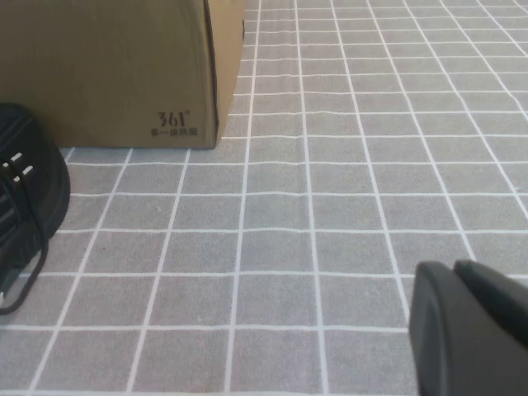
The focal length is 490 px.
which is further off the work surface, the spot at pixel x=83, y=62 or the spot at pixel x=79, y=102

The spot at pixel x=83, y=62

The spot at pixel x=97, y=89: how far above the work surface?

5.7 cm

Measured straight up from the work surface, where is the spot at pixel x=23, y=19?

11.1 cm

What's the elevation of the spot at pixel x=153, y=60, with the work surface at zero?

8.0 cm

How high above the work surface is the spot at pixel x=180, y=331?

0.0 cm

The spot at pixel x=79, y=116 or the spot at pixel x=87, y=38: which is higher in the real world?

The spot at pixel x=87, y=38

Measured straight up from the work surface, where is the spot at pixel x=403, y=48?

0.0 cm

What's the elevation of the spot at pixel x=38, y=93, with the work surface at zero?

5.4 cm

